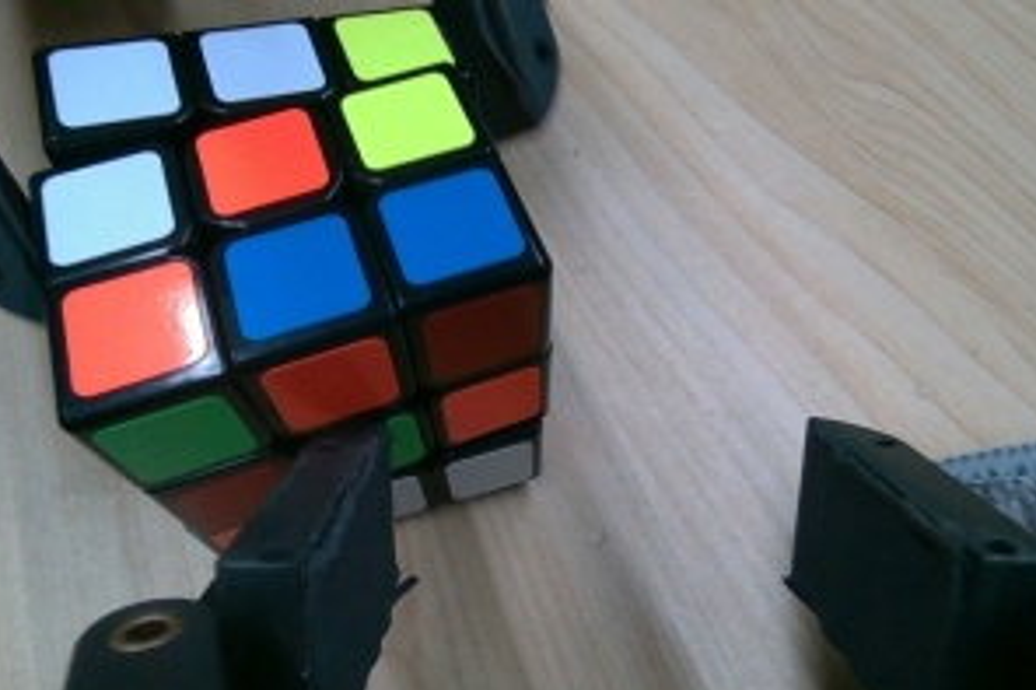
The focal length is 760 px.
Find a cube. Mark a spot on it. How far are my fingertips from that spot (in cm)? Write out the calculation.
Where the fingertips would meet: at (591, 464), depth ≈ 11.2 cm
Cube: at (288, 264), depth ≈ 7.4 cm
Forward = object depth - fingertip depth = 7.4 - 11.2 = -3.8 cm
Right of the fingertips ≈ -3.3 cm
Down from the fingertips ≈ -2.2 cm
Total distance = √(forward² + right² + down²) = √((-3.8)² + (-3.3)² + (-2.2)²) = 5.5 cm
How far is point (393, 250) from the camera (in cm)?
7.5
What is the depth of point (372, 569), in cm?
8.1
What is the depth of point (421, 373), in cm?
8.6
